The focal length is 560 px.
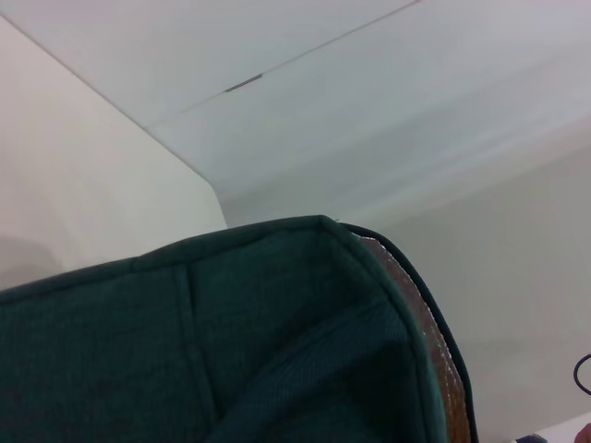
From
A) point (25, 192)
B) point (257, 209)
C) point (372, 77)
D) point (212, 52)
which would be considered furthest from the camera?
point (257, 209)

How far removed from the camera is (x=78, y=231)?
1.248 ft

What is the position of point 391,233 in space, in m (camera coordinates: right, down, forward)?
(0.260, 0.023, 1.425)

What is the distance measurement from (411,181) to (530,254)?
1.430 ft

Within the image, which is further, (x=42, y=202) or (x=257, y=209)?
(x=257, y=209)

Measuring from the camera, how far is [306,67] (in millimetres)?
604

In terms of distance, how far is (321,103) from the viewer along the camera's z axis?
0.696 meters

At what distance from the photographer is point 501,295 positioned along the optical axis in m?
1.369

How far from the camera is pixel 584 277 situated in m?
1.338

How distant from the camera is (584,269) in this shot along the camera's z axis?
1.339 metres

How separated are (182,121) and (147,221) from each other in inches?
6.17

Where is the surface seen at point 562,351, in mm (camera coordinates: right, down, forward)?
(643, 300, 1338)

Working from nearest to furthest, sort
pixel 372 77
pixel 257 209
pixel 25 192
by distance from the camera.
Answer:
pixel 25 192
pixel 372 77
pixel 257 209

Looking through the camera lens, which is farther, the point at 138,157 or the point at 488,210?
the point at 488,210

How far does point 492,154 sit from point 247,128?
0.650 m

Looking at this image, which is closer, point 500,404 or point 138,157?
point 138,157

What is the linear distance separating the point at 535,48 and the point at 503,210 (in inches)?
27.35

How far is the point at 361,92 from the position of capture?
27.57 inches

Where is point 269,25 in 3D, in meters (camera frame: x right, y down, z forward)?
(-0.018, -0.181, 0.515)

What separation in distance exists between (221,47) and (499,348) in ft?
3.664

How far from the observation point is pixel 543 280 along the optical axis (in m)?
1.354

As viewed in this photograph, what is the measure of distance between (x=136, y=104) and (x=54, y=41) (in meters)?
0.127

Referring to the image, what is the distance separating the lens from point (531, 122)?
1032 millimetres
